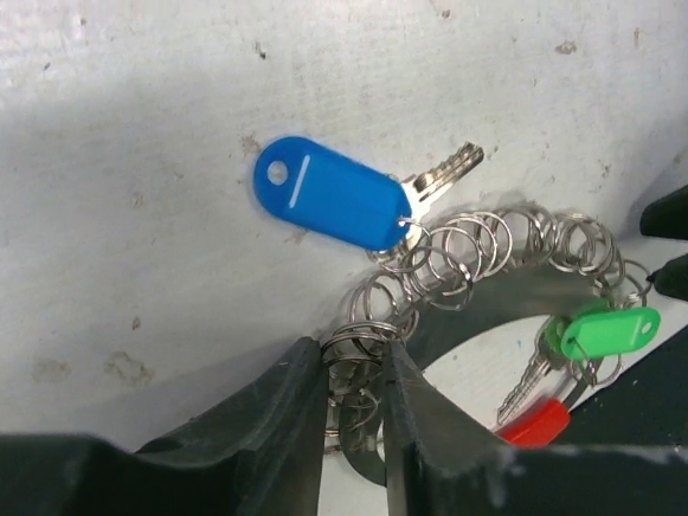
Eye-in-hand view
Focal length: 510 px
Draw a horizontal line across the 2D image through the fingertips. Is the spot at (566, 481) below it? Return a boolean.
true

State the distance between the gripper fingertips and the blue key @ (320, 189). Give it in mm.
46 mm

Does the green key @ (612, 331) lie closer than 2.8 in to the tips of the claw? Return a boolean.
false

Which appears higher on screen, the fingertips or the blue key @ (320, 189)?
the blue key @ (320, 189)

